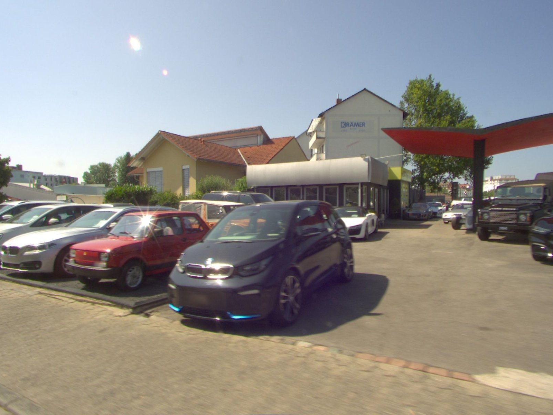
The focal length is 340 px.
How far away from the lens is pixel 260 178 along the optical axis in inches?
815

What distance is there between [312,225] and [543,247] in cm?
595

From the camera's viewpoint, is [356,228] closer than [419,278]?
No

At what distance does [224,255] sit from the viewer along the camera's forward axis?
4284 mm

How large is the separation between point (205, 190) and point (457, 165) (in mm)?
35541

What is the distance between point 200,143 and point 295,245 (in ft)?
84.3

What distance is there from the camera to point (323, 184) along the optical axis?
18784 millimetres

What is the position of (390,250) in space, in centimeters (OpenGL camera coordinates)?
(359, -130, -1075)

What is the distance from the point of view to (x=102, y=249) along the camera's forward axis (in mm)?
5617

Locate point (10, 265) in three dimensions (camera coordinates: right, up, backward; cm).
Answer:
(-563, -119, -705)

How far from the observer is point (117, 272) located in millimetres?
5577

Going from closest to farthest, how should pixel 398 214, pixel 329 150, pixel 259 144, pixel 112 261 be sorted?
1. pixel 112 261
2. pixel 398 214
3. pixel 259 144
4. pixel 329 150

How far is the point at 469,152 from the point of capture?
57.1 ft

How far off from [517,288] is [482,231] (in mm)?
7035

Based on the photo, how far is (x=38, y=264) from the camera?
676cm

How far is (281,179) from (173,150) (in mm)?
10902

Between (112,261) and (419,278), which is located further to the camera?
(419,278)

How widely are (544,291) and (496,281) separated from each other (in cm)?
81

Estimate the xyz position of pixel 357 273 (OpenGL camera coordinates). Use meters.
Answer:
(1.76, -1.38, -7.34)

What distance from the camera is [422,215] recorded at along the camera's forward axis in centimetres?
2526

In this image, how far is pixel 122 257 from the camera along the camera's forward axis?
5.67 metres

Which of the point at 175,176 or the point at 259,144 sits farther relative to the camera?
the point at 259,144

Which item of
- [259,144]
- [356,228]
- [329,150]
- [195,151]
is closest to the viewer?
[356,228]
